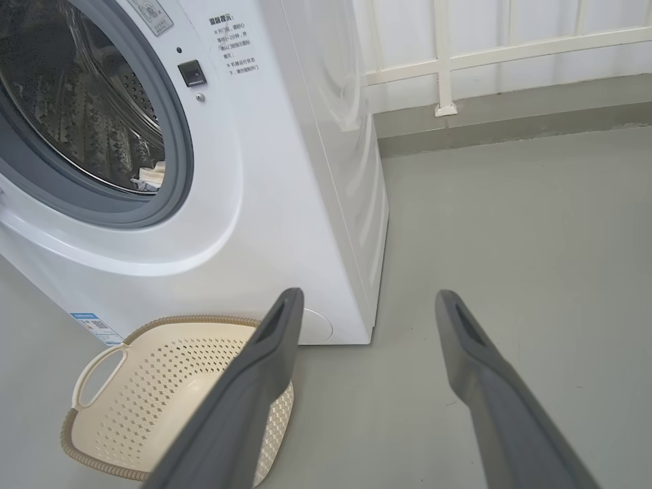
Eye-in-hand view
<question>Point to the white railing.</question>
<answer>(x=536, y=47)</answer>
